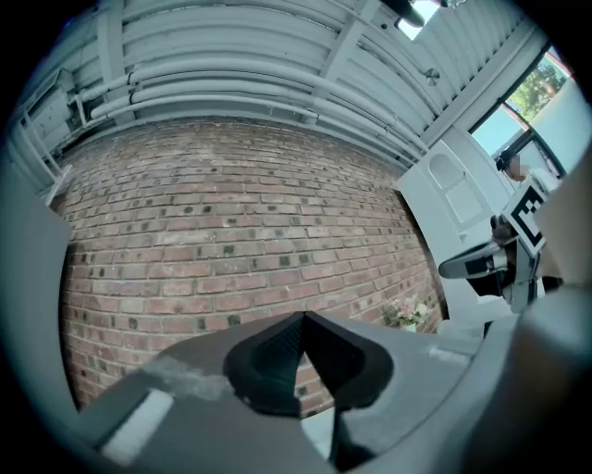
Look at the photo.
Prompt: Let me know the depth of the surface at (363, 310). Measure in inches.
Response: 20.7 inches

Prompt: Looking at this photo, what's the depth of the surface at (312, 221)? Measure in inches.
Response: 24.6 inches

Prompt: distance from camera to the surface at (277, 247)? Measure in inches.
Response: 20.4 inches

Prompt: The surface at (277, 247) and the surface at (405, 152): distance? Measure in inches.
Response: 81.7 inches

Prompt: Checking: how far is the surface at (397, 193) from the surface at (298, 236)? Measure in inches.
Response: 45.2 inches

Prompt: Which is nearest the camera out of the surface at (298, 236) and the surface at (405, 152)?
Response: the surface at (298, 236)

